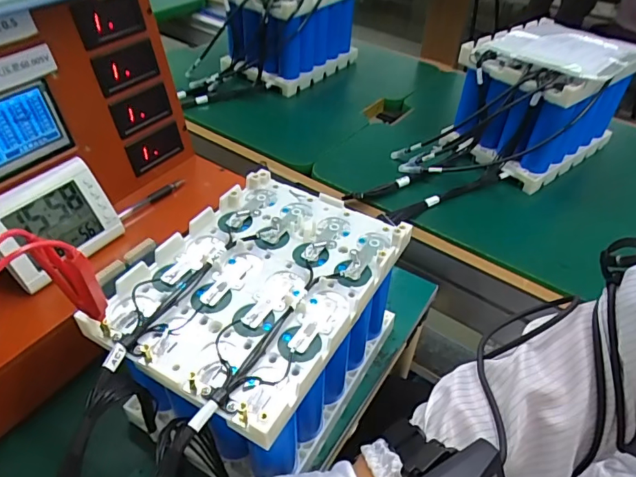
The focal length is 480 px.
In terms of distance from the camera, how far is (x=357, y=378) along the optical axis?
482 millimetres

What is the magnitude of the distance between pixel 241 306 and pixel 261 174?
0.166 m

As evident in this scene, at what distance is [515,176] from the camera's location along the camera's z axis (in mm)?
720

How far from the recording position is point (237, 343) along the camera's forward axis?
358mm

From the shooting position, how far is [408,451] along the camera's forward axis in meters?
0.327

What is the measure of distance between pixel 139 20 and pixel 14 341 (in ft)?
1.170

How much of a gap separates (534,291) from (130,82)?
1.748 feet

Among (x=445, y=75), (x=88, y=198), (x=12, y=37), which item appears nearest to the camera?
(x=12, y=37)

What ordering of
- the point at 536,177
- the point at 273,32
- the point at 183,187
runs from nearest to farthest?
1. the point at 183,187
2. the point at 536,177
3. the point at 273,32

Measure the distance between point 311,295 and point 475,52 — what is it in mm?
515

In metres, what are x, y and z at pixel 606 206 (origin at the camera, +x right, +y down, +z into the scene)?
(0.570, -0.063, 0.931)

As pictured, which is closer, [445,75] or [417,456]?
[417,456]

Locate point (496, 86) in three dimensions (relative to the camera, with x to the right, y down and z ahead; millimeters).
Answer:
(261, -223, 691)

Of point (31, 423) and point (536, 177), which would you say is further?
point (536, 177)

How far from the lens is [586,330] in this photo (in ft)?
1.139

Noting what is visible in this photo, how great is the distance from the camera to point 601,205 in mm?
924

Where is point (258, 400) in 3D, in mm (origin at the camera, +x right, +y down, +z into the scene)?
(-40, 109, 322)

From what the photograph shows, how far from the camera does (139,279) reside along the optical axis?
0.395 meters

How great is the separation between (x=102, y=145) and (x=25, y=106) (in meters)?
0.086

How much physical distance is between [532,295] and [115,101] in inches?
20.95

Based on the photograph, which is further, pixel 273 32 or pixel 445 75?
pixel 445 75

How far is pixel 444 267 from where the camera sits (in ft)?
2.052

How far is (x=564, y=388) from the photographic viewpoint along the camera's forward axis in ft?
1.096
